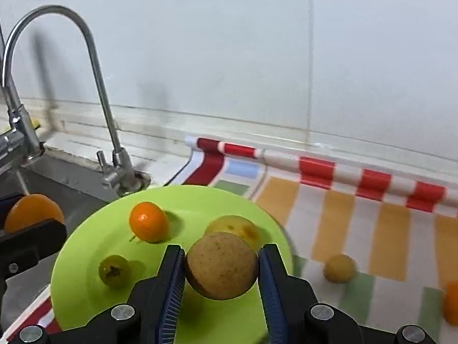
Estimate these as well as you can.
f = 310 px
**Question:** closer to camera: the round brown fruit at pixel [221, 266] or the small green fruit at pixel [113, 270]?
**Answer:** The round brown fruit

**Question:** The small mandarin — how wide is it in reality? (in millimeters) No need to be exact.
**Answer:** 45 mm

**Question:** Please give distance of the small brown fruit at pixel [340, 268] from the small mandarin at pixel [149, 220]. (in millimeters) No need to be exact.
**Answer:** 179 mm

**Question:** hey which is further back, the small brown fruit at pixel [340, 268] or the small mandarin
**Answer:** The small mandarin

